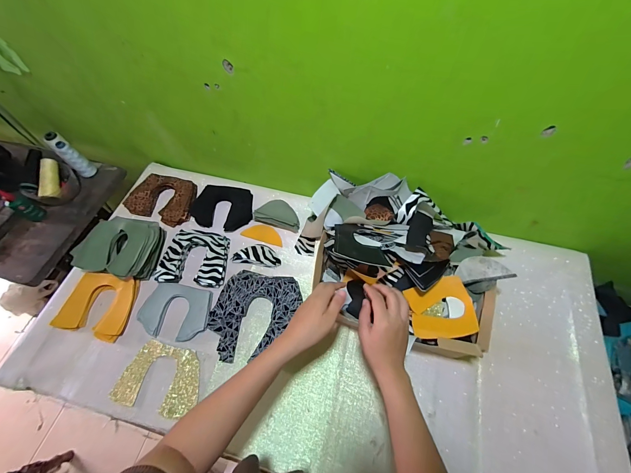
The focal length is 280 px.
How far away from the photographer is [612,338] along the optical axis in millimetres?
677

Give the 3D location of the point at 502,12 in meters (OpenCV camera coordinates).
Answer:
(0.234, -0.282, 0.345)

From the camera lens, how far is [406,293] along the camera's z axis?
560 millimetres

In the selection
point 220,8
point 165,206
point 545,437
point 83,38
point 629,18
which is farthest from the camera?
point 165,206

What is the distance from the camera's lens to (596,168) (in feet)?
1.570

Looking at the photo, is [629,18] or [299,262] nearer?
[629,18]

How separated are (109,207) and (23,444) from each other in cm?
108.9

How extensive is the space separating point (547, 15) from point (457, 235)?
1.203 ft

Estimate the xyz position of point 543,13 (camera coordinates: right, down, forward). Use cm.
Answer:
(27.7, -27.1, 33.3)

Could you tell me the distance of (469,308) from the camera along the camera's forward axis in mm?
539

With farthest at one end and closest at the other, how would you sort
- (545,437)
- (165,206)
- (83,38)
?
1. (165,206)
2. (83,38)
3. (545,437)

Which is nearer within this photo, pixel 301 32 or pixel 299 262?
pixel 301 32

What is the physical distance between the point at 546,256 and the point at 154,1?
0.938 metres

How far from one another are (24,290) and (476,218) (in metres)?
1.799

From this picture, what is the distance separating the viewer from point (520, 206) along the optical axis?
601 mm

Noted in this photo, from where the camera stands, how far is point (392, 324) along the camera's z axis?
0.401 meters

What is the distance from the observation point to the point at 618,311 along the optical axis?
2.305 feet

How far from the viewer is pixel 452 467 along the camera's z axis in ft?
1.582

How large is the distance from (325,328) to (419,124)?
0.410 metres

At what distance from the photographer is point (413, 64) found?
0.433 meters

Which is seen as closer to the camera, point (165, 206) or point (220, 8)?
point (220, 8)

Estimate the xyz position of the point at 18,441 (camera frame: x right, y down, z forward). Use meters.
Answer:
(-1.170, 0.811, 1.085)

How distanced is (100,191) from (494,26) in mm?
973
